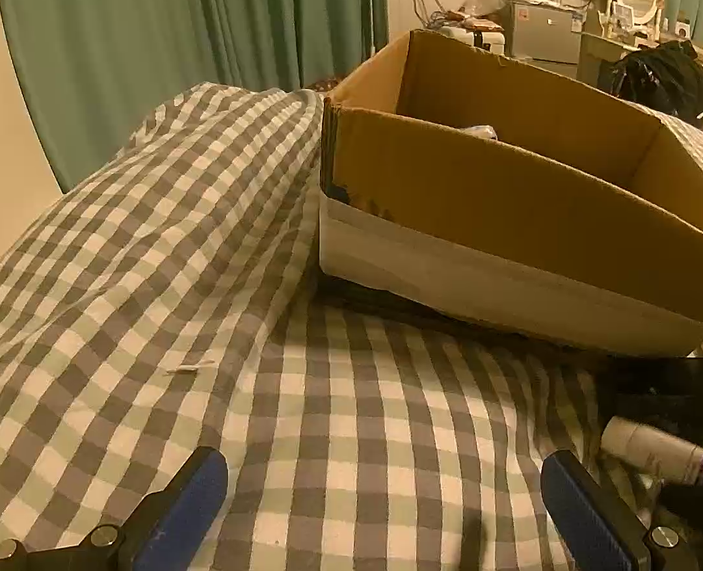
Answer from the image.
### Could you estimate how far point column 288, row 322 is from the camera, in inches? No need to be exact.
The camera is 7 inches from point column 288, row 322.

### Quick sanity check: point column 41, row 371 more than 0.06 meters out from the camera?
yes

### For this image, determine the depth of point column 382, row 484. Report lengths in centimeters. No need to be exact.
11 centimeters.

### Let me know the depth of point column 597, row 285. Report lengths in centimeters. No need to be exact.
15 centimeters or so.

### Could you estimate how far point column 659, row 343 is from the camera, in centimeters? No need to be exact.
16 centimeters from the camera.

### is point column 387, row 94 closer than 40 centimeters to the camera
yes

